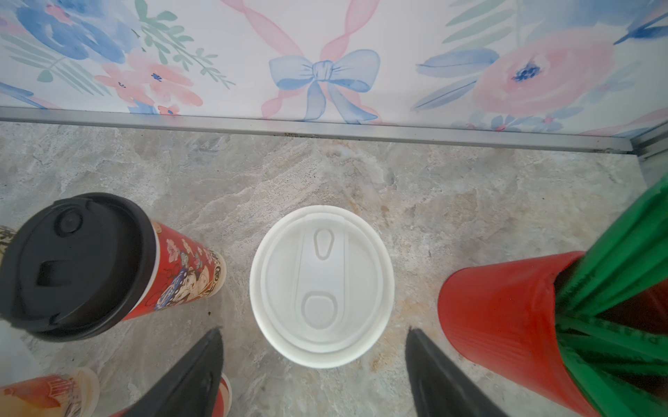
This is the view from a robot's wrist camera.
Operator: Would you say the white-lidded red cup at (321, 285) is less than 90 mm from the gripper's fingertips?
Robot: yes
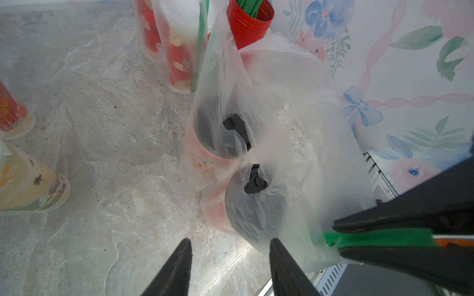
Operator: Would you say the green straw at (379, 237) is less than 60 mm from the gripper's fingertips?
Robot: no
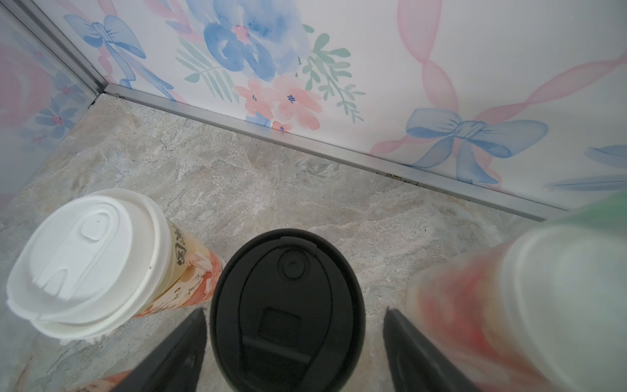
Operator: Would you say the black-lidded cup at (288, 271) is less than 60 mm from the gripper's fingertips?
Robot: yes
